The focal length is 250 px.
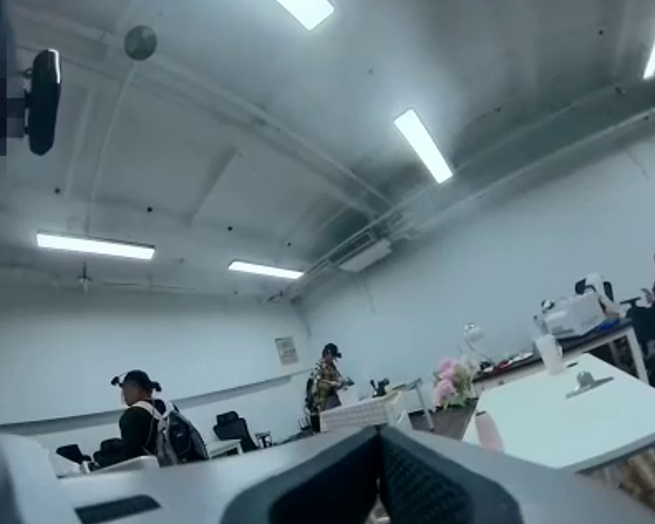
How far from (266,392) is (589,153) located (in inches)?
265.03

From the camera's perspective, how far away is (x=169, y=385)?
3.268 meters

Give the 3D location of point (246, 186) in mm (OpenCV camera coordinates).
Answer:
(-1000, -925, 3094)

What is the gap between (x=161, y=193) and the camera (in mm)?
2759

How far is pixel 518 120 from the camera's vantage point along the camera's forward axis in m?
3.041

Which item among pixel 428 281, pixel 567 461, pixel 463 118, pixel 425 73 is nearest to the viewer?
pixel 567 461

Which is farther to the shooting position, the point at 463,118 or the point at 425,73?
the point at 463,118

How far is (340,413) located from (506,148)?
14.945ft

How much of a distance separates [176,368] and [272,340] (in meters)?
1.914

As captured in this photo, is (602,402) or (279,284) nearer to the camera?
(602,402)

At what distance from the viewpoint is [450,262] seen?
3727 mm

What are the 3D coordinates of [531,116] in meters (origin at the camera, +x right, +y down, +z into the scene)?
(3.083, -2.499, 2.989)

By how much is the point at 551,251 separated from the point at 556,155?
1.346m

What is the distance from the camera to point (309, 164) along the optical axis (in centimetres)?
301.3

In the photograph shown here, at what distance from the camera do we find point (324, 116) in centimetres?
265.3

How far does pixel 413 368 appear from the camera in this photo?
3771 mm

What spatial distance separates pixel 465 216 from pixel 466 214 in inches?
1.51

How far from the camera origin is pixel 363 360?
175.90 inches

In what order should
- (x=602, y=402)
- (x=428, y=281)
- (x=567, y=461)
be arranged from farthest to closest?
(x=428, y=281)
(x=602, y=402)
(x=567, y=461)

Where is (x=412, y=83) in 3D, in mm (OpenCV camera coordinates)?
(845, -2035, 2467)

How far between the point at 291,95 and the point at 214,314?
363.8 centimetres

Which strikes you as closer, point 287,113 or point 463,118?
point 287,113

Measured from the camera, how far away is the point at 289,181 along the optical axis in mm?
3222
